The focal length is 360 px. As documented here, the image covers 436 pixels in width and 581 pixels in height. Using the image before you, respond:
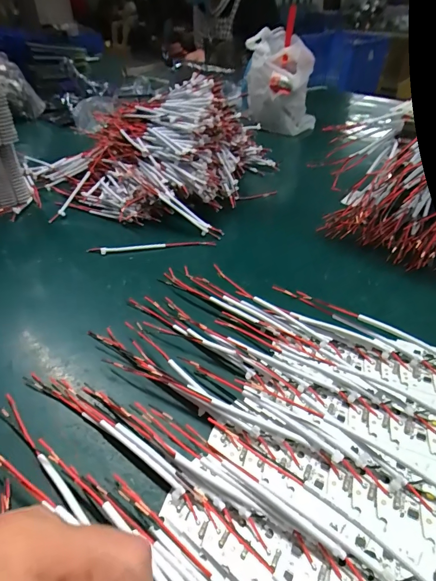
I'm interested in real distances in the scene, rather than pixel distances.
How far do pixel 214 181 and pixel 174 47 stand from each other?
1175 mm

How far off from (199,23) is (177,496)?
159.9cm

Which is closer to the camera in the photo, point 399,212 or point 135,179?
point 399,212

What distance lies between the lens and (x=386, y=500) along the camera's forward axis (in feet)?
0.645

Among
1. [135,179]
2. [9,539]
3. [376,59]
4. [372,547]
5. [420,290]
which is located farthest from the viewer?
[376,59]

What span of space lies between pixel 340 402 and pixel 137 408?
0.465ft

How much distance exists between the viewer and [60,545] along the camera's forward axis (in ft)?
0.426

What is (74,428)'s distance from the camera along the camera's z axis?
250mm

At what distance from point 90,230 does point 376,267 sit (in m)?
0.361

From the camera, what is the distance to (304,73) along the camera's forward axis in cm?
71.7

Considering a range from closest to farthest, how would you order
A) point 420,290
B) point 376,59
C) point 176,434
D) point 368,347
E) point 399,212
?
point 176,434
point 368,347
point 420,290
point 399,212
point 376,59

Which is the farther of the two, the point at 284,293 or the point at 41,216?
the point at 41,216

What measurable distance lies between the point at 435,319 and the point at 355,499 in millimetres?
213

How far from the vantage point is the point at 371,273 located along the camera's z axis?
1.327 ft

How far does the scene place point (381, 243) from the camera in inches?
16.89

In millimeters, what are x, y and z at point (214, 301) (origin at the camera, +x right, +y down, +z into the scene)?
(-3, 10, 339)

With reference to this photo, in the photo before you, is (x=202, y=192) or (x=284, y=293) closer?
(x=284, y=293)

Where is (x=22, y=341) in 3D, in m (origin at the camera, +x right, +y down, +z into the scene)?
(-0.174, 0.045, 0.318)

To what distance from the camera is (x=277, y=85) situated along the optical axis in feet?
2.358

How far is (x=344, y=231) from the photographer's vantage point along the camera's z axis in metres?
0.439

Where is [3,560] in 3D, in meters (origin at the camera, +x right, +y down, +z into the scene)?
(-0.073, 0.092, 0.122)

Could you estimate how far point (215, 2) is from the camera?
3.982 feet

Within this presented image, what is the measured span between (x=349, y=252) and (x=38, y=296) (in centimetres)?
35.1
